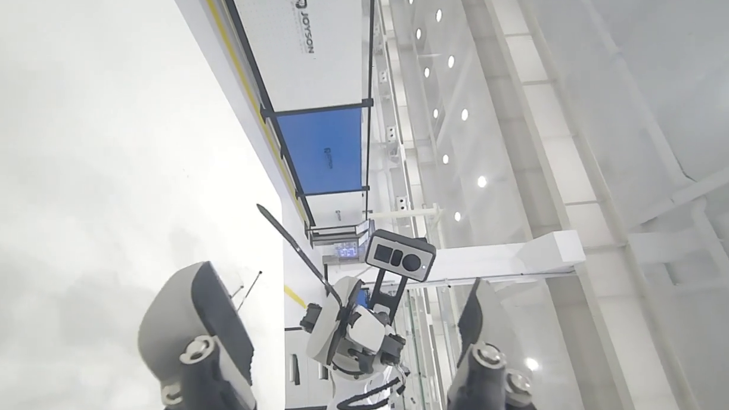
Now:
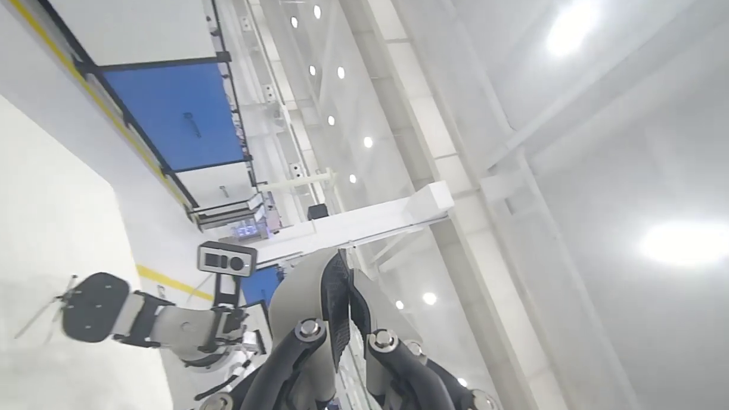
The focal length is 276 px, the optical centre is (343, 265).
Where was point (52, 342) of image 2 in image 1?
hidden
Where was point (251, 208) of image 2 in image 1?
[357, 233]
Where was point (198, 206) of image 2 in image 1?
[314, 225]
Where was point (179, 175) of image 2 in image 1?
[307, 198]
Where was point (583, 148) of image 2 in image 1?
out of view
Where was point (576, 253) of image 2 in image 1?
out of view
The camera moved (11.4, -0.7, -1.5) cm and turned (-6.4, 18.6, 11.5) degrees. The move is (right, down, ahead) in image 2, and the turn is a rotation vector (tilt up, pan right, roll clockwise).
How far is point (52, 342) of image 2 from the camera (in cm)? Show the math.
In image 1: hidden, so can't triangulate
Depth ≈ 37.4 cm
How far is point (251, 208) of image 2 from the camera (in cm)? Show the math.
In image 1: (357, 233)
Lens distortion: small
Corrected for the turn = (357, 233) rotated by (6.4, -18.6, -11.5) degrees = (255, 206)
Parallax in x = 255 − 251 = 4 px, too small to triangulate
Depth ≈ 378.1 cm
